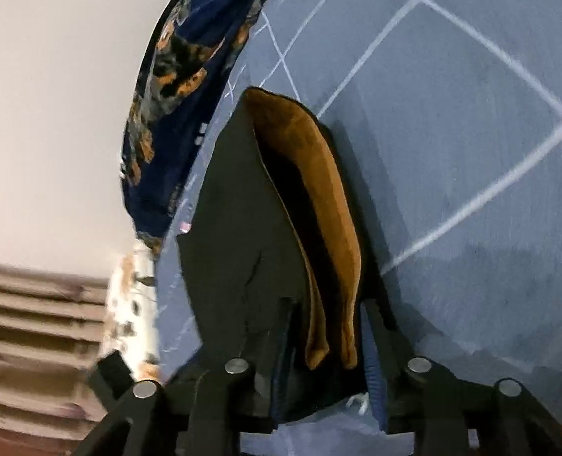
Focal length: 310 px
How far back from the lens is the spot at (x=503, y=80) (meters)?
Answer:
Approximately 0.090 m.
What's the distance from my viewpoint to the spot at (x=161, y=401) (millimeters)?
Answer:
68 mm, roughly.
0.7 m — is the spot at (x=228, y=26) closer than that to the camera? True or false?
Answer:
True
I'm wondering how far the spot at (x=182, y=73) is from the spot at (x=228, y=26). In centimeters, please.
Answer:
Straight line: 10.8 cm.
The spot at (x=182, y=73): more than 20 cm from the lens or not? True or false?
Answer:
True
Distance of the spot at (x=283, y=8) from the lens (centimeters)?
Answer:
31.3 cm or so.
